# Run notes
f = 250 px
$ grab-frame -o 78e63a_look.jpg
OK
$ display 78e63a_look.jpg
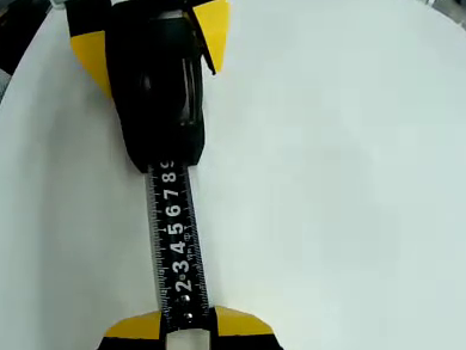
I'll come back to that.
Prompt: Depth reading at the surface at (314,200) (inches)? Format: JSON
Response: {"value_in": 5.9}

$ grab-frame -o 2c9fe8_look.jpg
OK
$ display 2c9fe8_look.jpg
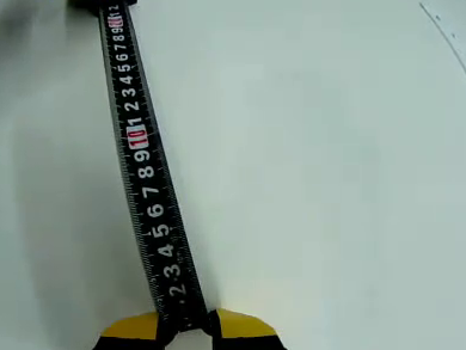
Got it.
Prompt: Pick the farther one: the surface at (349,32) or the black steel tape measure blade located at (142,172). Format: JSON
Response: {"value": "surface at (349,32)"}

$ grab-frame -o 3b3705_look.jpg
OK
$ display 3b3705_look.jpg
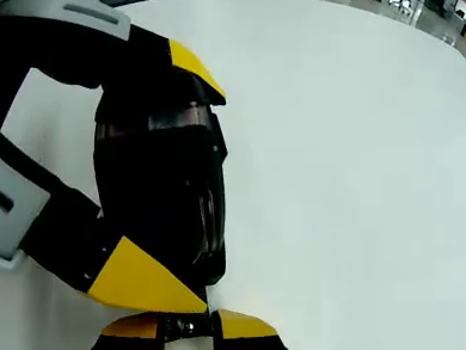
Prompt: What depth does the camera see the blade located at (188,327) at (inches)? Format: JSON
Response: {"value_in": 4.1}

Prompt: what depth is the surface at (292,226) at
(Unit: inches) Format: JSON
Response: {"value_in": 5.9}

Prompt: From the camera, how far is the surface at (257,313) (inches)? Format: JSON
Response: {"value_in": 4.7}

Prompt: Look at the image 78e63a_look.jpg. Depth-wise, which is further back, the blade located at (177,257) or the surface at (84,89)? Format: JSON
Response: {"value": "surface at (84,89)"}

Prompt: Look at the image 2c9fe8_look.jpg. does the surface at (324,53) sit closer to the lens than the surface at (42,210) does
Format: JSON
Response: {"value": false}

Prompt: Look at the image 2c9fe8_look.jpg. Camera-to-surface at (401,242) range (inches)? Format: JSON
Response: {"value_in": 5.6}

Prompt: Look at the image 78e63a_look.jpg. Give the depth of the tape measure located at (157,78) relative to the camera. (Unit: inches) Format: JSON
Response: {"value_in": 4.1}

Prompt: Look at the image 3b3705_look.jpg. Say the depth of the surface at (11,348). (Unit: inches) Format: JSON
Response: {"value_in": 3.2}

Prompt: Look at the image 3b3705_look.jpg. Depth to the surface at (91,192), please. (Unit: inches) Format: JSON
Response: {"value_in": 5.8}

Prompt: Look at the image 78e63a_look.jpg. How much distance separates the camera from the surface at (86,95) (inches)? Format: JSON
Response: {"value_in": 6.9}

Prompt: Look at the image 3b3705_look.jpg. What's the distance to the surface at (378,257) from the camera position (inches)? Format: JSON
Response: {"value_in": 5.6}

